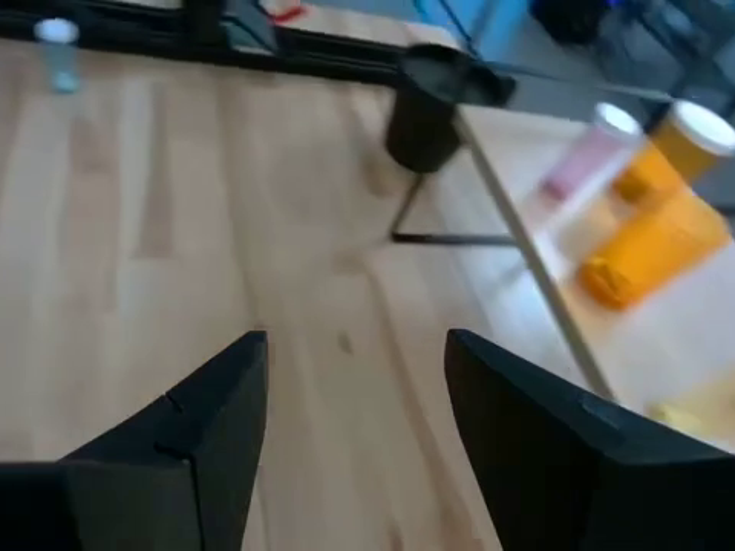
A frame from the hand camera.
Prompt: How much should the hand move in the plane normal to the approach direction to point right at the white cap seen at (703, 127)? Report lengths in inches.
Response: right: 9.2 in / up: 1.2 in

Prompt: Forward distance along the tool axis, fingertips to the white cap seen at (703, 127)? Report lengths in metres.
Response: around 0.233 m

